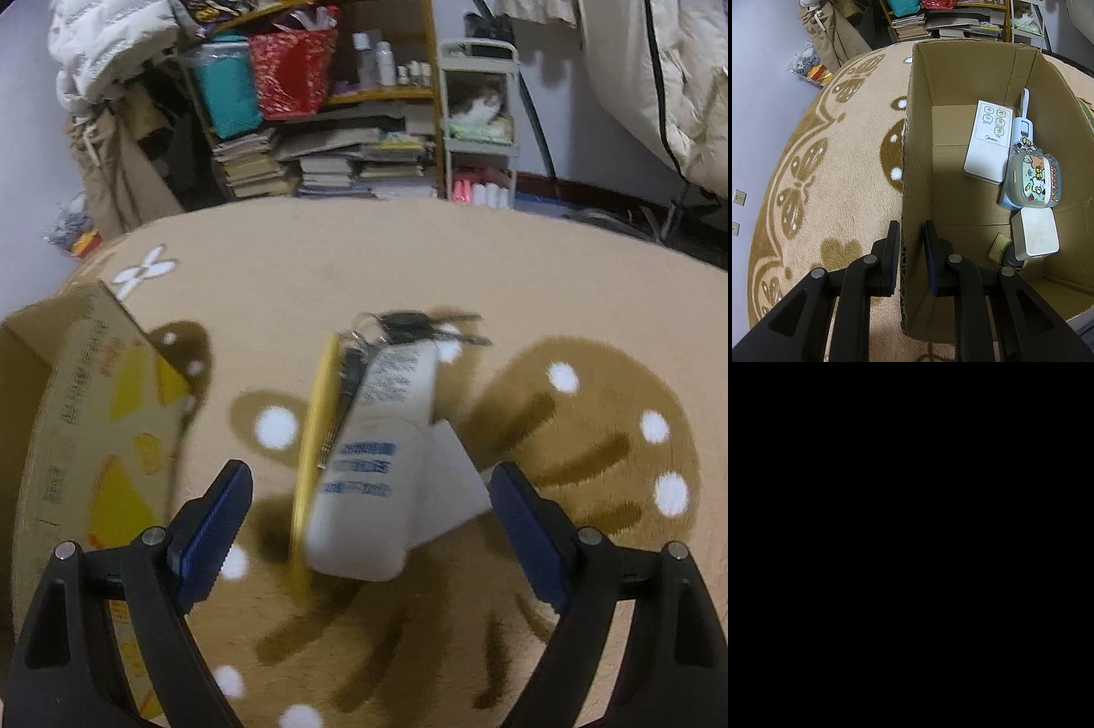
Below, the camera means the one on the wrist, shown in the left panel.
**Question:** For this image, determine the depth of the box seen at (80, 425).
(a) 6.3 centimetres (b) 1.8 centimetres (c) 11.8 centimetres (d) 3.4 centimetres
**Answer:** c

**Question:** Can you tell how far pixel (318, 490) is from the camera?
(a) 21.0 centimetres (b) 13.3 centimetres
**Answer:** b

**Question:** Where along the depth axis is the white cart seen at (479, 123), counting from the camera?
(a) 513.2 centimetres (b) 135.1 centimetres (c) 69.3 centimetres (d) 263.3 centimetres
**Answer:** c

**Question:** Please tell me the depth of the white bottle seen at (372, 460) as seen from the camera.
(a) 13.5 centimetres (b) 28.5 centimetres
**Answer:** a

